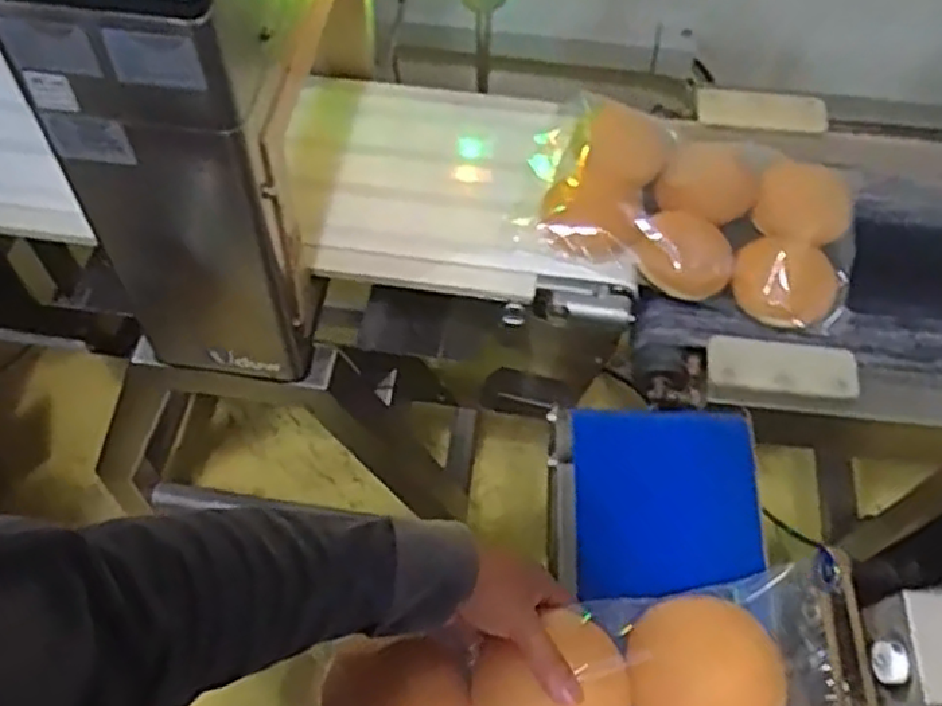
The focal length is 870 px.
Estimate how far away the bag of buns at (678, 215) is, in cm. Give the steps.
Opposite edges: (547, 190), (845, 279)
Physical size: about 31.4 cm
Apparent size = sqrt((845 - 547)^2 + (279 - 190)^2) = 311 px
Depth = focal length * physical size / apparent size = 870 * 31.4 / 311 = 87.8 cm
